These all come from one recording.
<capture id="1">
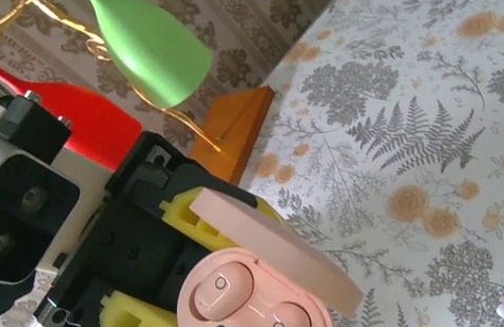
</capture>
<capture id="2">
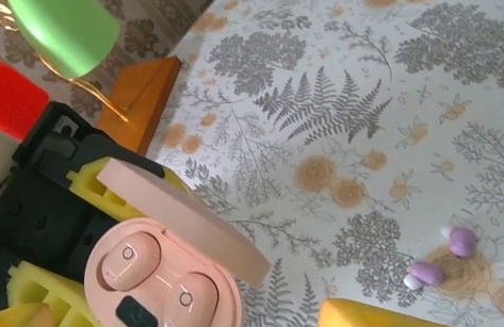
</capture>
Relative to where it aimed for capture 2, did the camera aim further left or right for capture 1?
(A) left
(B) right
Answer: (A)
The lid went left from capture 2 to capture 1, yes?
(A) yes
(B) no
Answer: (B)
